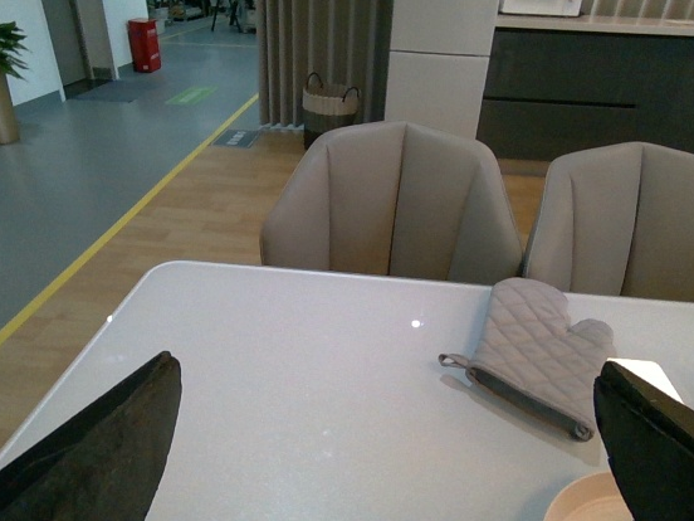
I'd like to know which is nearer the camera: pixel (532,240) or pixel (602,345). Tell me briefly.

Of pixel (602,345) and pixel (532,240), the one nearer the lens is pixel (602,345).

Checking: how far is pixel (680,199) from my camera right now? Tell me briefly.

Measured from the camera, pixel (680,199) is 856 mm away.

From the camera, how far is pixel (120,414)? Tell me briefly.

The range from the camera to pixel (120,414) is 78 mm.

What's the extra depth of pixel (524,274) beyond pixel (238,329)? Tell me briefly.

The additional distance from the camera to pixel (524,274), beyond pixel (238,329), is 155 mm.

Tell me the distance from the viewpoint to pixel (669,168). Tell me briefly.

Along the camera's viewing axis, pixel (669,168) is 855 mm out.

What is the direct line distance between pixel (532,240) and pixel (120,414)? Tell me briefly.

As the crow flies, pixel (532,240) to pixel (120,414) is 838 mm.

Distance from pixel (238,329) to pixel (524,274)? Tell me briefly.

The distance separating pixel (524,274) and pixel (238,329) is roughly 468 mm.

